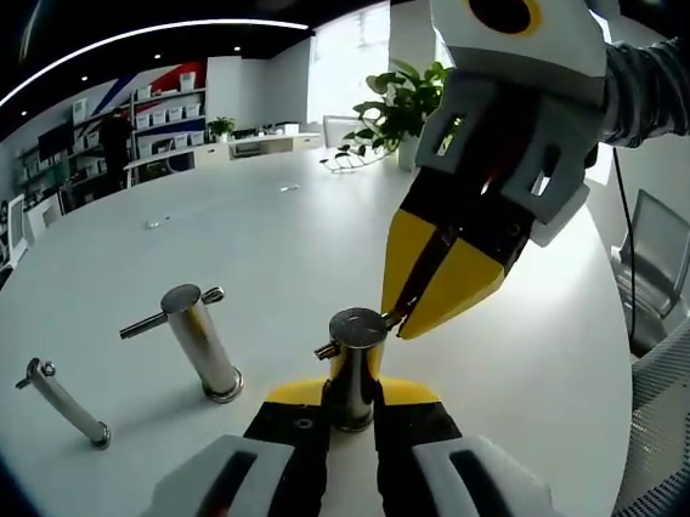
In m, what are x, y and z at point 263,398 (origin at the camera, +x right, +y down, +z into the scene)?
(-0.044, 0.075, 0.119)

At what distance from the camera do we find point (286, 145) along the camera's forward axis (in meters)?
3.054

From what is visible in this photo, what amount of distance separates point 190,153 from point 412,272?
2.997m

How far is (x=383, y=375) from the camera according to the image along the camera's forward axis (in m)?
0.137

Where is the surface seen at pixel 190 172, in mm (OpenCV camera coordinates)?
(-530, -297, 733)

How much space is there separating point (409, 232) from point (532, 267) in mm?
251

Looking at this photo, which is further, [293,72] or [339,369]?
[293,72]

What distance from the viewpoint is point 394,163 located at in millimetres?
825

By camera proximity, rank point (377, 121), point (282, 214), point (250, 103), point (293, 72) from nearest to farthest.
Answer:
1. point (282, 214)
2. point (377, 121)
3. point (293, 72)
4. point (250, 103)

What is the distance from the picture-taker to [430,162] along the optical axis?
4.02 inches

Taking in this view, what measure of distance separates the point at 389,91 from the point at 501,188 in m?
0.805

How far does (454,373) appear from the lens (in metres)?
0.136

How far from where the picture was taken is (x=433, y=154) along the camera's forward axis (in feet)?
0.335

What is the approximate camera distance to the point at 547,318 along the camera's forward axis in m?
0.174

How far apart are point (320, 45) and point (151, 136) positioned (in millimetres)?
3376

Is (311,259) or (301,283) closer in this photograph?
(301,283)

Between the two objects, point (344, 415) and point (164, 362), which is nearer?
point (344, 415)

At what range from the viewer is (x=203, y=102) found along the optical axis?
376.2 centimetres

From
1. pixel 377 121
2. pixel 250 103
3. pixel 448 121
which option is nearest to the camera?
pixel 448 121

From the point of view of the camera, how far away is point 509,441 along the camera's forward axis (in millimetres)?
90

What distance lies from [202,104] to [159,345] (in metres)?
5.428

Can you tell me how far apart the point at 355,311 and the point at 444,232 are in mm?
47

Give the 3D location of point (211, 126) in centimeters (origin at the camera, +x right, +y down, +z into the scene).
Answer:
(-167.9, -168.1, 263.6)
